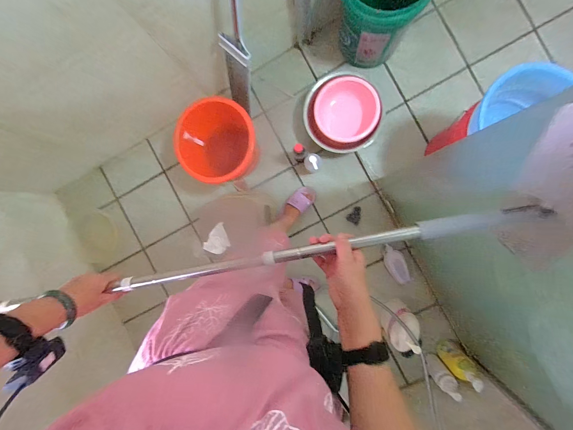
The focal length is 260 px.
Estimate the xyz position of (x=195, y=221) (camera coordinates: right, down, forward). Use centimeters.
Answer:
(-47.6, 3.6, 134.8)

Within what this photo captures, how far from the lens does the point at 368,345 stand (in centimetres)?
36.0

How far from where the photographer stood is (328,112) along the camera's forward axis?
1.17 m

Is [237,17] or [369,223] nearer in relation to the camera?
[237,17]

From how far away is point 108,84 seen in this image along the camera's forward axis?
1008 mm

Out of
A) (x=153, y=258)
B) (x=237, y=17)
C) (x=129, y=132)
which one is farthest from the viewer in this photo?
(x=153, y=258)

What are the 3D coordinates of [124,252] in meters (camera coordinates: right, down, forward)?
(-0.853, 0.198, 1.352)

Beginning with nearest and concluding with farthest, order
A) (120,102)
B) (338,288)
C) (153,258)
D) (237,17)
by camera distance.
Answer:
1. (338,288)
2. (237,17)
3. (120,102)
4. (153,258)

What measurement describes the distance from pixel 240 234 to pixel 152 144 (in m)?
0.65

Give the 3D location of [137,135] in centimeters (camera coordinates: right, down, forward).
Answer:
(-73.4, -39.0, 126.7)

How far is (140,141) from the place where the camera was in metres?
1.29

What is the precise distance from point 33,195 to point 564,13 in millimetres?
2636

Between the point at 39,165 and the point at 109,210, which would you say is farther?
the point at 109,210

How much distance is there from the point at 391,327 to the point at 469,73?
1.15 meters

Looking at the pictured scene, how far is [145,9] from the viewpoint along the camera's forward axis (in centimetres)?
75.7

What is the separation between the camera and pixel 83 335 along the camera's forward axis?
3.826 ft

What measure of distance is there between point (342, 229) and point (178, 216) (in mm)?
853

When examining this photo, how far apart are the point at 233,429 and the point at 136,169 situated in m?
1.44

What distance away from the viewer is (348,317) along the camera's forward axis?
1.245 ft

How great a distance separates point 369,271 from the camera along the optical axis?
1360mm

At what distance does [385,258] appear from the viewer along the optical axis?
1.18 meters

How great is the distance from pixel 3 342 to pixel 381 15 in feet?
4.03

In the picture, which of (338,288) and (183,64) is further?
(183,64)
